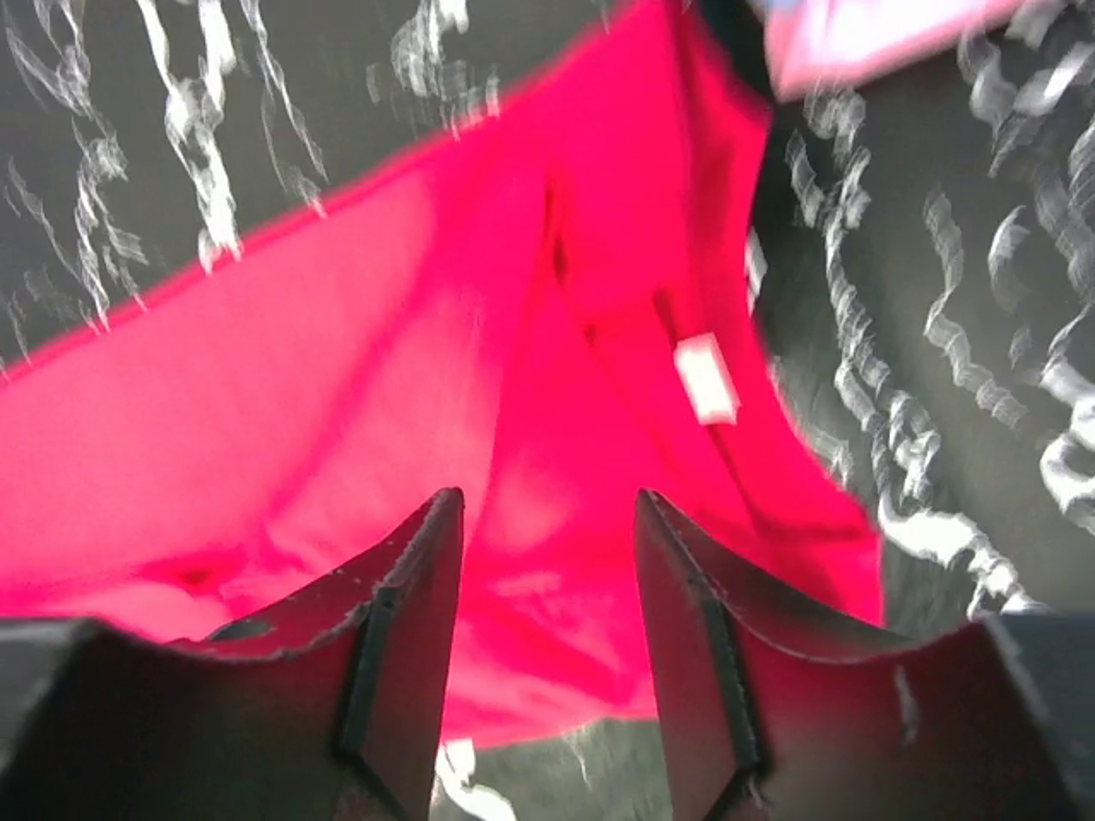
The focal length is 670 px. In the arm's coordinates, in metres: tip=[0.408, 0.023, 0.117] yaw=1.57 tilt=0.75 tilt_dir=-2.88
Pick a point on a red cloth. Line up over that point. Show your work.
Red cloth: pixel (469, 329)
Going straight down, the gripper lands at: (614, 429)
Error right in the image: about -0.052 m
Error up in the image: about 0.037 m
Image right, in the arm's axes = (cos(yaw), sin(yaw)) = (cos(1.57), sin(1.57)) = (0.001, 1.000)
Image up, in the arm's axes = (-sin(yaw), cos(yaw)) = (-1.000, 0.001)
Move = error right * image right + error up * image up = -0.052 * (0.001, 1.000) + 0.037 * (-1.000, 0.001) = (-0.037, -0.052) m
Target = tip + move = (0.408, 0.023) + (-0.037, -0.052) = (0.371, -0.029) m
Distance to move = sqrt((-0.037)^2 + (-0.052)^2) = 0.064 m
Lined up already (within 0.02 m)? 0.064 >= 0.02, so no
